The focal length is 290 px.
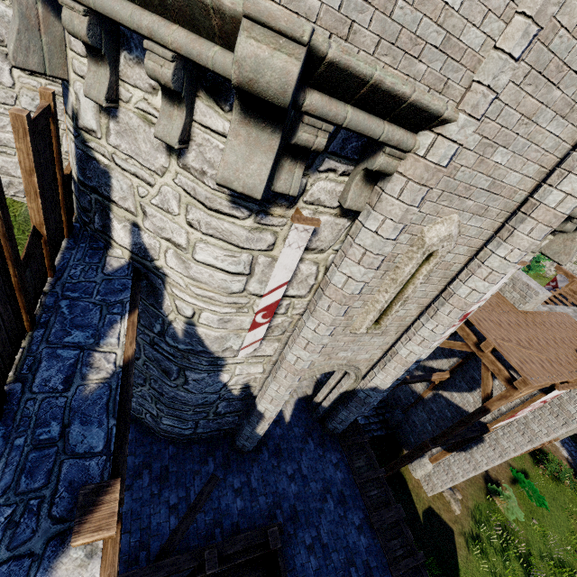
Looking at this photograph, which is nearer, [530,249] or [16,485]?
[16,485]

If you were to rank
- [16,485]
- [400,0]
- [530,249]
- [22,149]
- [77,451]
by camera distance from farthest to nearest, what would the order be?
1. [530,249]
2. [22,149]
3. [77,451]
4. [16,485]
5. [400,0]

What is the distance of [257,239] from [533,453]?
2685cm

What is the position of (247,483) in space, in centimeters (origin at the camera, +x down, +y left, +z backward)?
(499, 105, -737)

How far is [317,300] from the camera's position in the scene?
15.1 feet

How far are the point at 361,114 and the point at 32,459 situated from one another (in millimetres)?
4276

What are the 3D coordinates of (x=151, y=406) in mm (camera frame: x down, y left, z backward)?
(2785, 3254, -6828)

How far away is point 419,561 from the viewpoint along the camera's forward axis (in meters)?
7.38

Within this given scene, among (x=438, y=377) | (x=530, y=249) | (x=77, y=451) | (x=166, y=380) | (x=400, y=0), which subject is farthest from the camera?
(x=438, y=377)

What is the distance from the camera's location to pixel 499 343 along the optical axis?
912 centimetres

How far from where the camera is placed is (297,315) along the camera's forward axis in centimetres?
523

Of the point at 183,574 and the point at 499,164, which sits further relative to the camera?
the point at 183,574

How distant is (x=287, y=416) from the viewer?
911cm

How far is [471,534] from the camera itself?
14.3 meters

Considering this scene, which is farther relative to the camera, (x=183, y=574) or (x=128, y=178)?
(x=183, y=574)

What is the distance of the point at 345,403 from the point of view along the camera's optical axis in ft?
27.4

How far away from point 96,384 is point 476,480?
21479 millimetres

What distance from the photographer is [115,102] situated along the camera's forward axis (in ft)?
11.1

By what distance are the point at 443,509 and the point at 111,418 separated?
1822 centimetres

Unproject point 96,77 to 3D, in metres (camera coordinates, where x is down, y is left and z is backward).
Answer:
(-2.35, 2.13, -3.21)

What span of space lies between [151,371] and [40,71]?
5.07 m

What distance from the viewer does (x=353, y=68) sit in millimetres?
2289

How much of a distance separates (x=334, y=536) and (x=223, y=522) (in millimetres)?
2813
